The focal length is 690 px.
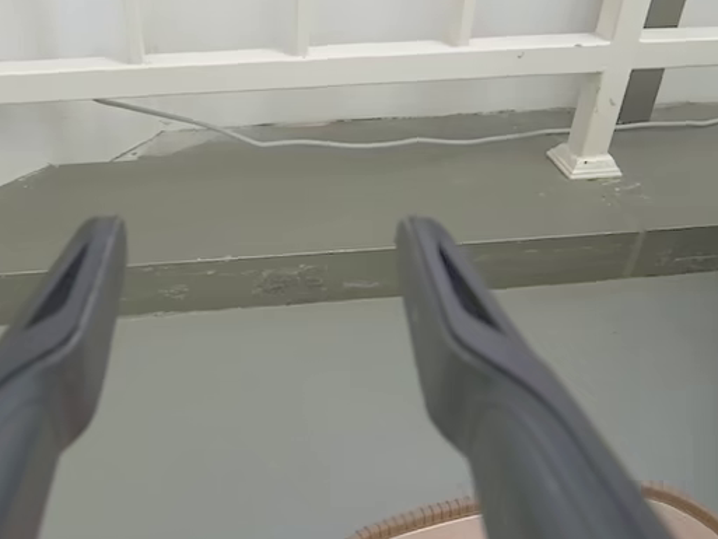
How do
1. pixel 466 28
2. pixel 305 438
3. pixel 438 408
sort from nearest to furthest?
pixel 438 408, pixel 305 438, pixel 466 28

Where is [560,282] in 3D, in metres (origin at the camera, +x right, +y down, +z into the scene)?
(0.244, 0.013, 0.903)

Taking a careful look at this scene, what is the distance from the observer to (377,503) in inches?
25.27

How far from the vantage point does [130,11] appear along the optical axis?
2.350 feet

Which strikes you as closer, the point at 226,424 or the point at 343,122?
the point at 226,424

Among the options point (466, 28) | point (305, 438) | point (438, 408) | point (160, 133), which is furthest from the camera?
point (160, 133)

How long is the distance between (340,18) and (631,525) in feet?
3.423

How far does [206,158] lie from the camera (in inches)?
38.12

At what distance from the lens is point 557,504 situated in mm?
73

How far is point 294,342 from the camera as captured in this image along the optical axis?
2.579 ft

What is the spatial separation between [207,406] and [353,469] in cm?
16.0

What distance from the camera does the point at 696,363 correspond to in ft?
2.670

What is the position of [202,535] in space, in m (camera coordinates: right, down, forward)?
(-0.136, 0.230, 0.599)

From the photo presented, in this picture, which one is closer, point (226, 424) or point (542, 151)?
point (226, 424)

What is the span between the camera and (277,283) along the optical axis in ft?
2.663

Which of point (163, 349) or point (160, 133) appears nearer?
point (163, 349)

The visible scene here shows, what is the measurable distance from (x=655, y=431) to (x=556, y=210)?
11.50 inches

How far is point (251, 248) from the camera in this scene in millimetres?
802

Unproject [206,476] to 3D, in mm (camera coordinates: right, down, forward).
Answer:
(-143, 194, 645)

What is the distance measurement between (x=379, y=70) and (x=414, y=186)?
0.182 meters

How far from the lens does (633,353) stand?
819 millimetres

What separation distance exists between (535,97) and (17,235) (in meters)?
0.825

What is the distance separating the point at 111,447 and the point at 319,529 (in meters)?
0.215
